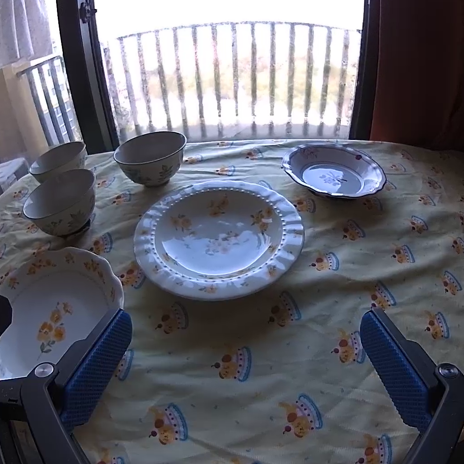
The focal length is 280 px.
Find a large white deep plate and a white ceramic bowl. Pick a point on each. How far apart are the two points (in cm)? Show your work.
Large white deep plate: at (218, 239), depth ≈ 35.5 cm
White ceramic bowl: at (60, 192), depth ≈ 37.7 cm
Offset across the image ≈ 27.5 cm
Depth offset = 37.7 − 35.5 = 2.2 cm
Straight-line distance = √(offset across the image² + depth offset²) = √(27.5² + 2.2²) = 27.6 cm
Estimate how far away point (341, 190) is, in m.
0.430
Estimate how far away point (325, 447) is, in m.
0.176
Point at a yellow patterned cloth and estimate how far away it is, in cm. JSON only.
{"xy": [256, 392], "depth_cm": 21.9}
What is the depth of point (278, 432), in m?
0.190
